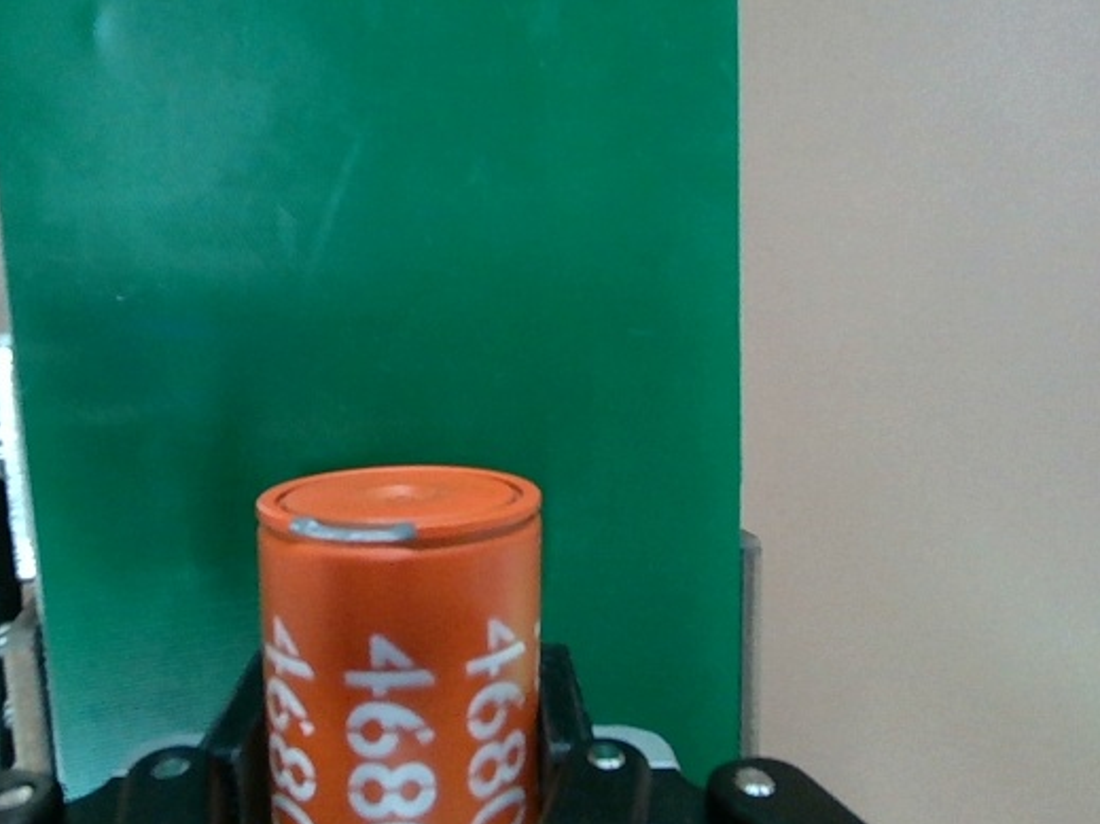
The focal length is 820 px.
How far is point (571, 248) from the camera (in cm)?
17.1
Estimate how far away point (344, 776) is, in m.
0.112
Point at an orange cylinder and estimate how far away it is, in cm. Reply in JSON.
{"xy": [399, 570], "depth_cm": 10.8}
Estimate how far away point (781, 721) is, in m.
0.281
